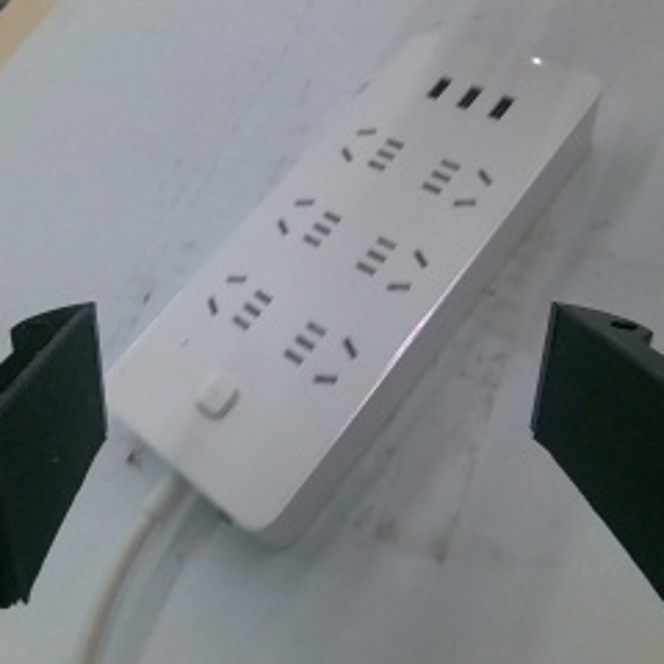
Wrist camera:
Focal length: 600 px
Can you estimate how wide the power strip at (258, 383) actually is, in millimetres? About 90 millimetres across.
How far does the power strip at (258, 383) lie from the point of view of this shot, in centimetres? About 20.5 centimetres.
